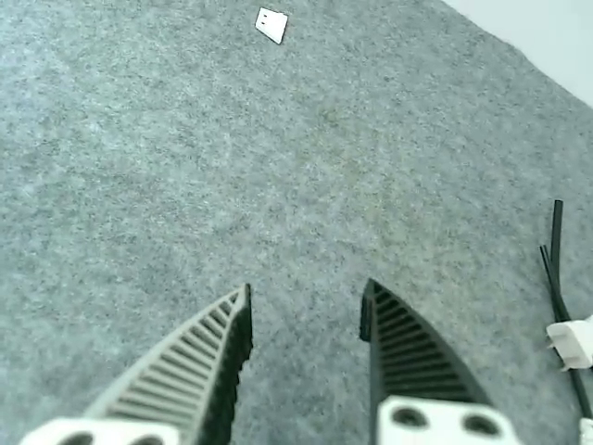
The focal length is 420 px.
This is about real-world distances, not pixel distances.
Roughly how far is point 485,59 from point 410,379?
323 mm

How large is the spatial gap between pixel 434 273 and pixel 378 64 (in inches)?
6.23

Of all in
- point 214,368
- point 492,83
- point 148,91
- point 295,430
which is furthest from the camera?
point 492,83

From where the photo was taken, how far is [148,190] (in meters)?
0.212

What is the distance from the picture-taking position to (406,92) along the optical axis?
0.296m

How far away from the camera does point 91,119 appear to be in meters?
0.222

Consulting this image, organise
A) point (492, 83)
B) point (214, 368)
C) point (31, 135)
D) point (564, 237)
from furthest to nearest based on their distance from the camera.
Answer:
point (492, 83), point (564, 237), point (31, 135), point (214, 368)

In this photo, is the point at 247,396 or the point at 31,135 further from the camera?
the point at 31,135

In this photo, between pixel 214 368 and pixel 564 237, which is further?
pixel 564 237

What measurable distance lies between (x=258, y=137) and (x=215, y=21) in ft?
0.313

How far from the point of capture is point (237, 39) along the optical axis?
0.277 metres

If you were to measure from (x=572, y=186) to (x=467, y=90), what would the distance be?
0.330 ft

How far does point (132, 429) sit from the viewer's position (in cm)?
7.2

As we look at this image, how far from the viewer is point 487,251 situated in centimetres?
25.1

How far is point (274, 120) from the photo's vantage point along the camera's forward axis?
25.4 centimetres

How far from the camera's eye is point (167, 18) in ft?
0.885

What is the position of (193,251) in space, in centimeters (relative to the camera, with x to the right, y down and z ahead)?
(-4.9, 1.4, 20.4)

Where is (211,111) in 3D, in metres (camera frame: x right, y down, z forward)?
(-0.048, -0.065, 0.245)

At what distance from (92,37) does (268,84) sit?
0.349ft

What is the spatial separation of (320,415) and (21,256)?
148 millimetres

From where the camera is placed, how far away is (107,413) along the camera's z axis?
7.9 cm

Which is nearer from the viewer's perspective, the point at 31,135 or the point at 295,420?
the point at 295,420

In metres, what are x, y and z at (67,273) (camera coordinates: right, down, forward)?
(-0.100, 0.022, 0.185)
